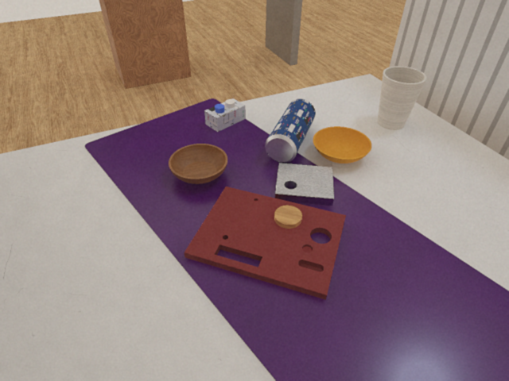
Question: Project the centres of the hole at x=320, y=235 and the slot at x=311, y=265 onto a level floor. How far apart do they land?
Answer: approx. 2.0 in

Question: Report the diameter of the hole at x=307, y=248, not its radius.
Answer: approx. 0.5 in

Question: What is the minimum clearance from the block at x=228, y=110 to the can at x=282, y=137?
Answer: approx. 3.0 in

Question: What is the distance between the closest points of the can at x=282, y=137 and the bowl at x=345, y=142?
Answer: approx. 0.5 in

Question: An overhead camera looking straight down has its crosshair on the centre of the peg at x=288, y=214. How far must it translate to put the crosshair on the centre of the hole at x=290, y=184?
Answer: approx. 2.5 in

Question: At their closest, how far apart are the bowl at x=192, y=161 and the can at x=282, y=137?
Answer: approx. 2.6 in

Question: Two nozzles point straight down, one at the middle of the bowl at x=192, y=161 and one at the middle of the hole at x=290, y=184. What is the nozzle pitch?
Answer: approx. 5.8 in

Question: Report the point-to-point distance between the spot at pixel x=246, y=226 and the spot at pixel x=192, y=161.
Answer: approx. 6.8 in

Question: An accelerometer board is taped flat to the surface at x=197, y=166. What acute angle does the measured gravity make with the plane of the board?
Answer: approx. 89°

